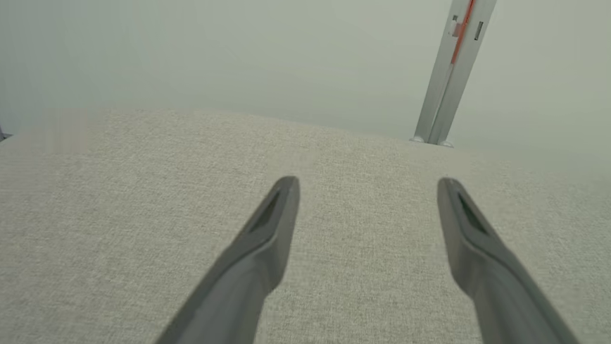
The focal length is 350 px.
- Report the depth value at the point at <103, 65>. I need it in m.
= 0.77
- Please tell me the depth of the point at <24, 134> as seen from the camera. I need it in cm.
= 38
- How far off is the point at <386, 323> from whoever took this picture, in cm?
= 21
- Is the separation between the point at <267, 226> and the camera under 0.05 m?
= No.
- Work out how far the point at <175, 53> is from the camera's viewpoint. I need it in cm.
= 73
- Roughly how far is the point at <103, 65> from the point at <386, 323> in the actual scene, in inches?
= 31
